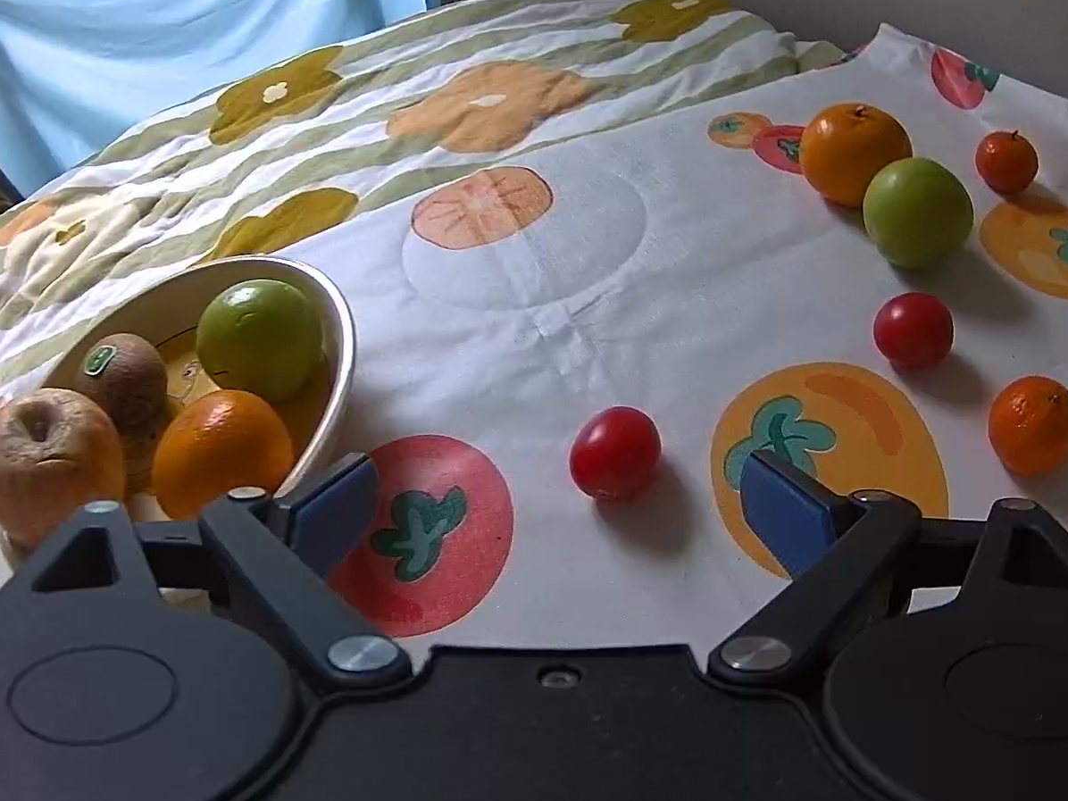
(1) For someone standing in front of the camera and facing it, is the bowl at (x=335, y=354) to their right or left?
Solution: right
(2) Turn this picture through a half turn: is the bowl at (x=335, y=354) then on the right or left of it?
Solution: right
